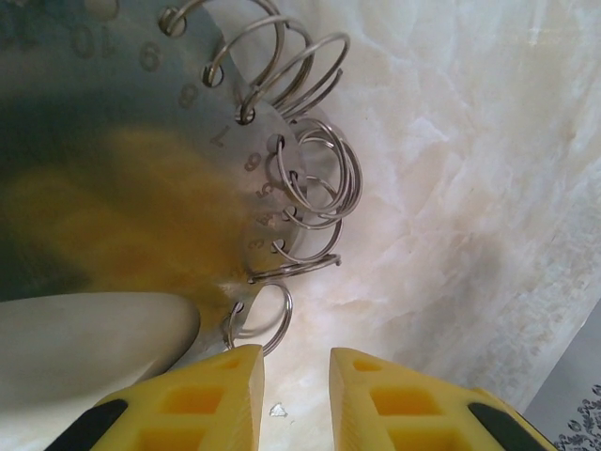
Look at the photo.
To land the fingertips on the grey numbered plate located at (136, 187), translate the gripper 28 millimetres to the left, 50 millimetres up and 8 millimetres back.
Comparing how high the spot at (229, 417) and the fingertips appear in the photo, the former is lower.
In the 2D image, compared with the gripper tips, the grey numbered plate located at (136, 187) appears higher.
